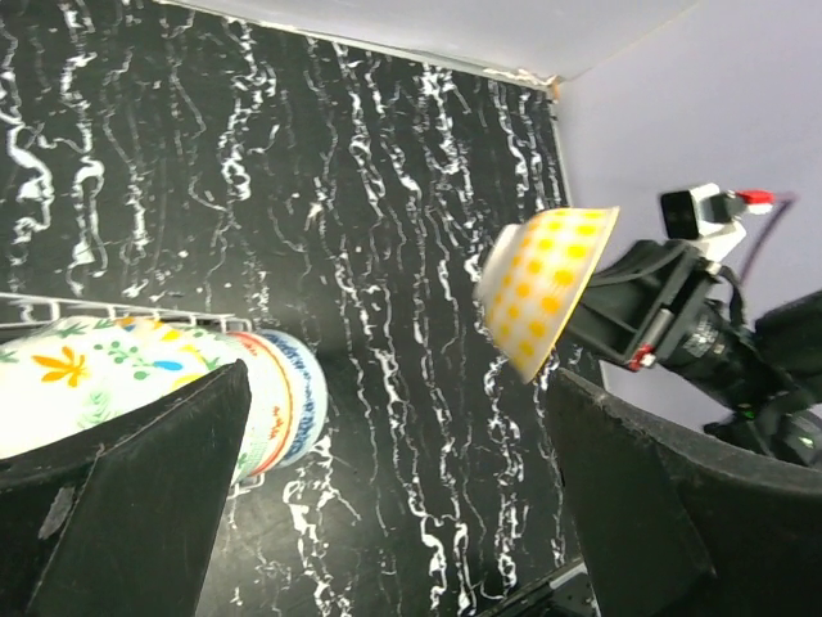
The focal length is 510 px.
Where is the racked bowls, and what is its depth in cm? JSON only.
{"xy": [116, 379], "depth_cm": 22.6}
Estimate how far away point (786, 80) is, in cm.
63.3
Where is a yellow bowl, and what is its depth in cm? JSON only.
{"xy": [546, 289], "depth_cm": 28.1}
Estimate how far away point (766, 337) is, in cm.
36.4
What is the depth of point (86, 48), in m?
0.445
